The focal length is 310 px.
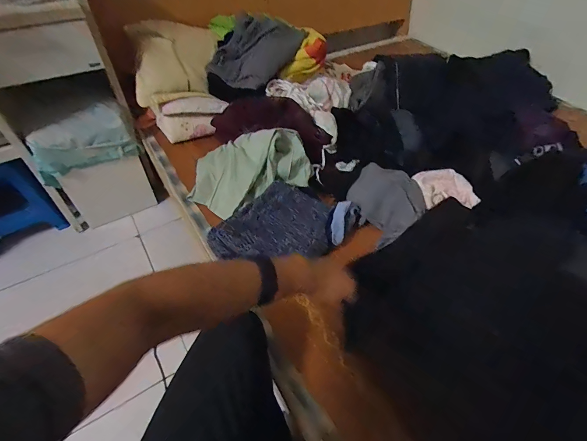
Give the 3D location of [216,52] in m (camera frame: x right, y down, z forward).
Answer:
(-0.290, -0.638, 1.181)

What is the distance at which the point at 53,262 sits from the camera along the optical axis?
1165 millimetres

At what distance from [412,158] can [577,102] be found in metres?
1.20

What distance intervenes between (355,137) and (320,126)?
14.7 cm

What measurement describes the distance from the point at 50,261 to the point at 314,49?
125.2 cm

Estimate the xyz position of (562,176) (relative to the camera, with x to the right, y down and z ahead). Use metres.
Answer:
(0.726, -0.119, 0.840)

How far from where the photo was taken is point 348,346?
0.68 m

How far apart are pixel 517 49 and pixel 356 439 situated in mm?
1926

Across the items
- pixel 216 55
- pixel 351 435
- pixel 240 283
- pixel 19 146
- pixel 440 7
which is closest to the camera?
pixel 240 283

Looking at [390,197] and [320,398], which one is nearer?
[320,398]

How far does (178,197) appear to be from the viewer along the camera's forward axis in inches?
39.44

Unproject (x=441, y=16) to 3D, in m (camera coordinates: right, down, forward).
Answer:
(0.848, -1.174, 1.788)

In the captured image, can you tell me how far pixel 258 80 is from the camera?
1116 mm

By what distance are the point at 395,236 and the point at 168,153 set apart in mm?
843

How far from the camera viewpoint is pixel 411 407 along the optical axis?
1.984ft

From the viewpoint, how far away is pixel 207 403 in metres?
0.53

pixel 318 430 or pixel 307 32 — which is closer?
pixel 318 430

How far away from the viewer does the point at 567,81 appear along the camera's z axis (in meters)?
1.58

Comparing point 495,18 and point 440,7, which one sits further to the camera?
point 440,7

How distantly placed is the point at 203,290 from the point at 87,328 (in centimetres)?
11.6

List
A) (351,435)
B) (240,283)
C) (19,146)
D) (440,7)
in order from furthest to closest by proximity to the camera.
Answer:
(440,7)
(19,146)
(351,435)
(240,283)

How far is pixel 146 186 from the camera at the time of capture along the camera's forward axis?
4.271 feet

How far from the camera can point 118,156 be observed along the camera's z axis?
3.762 feet
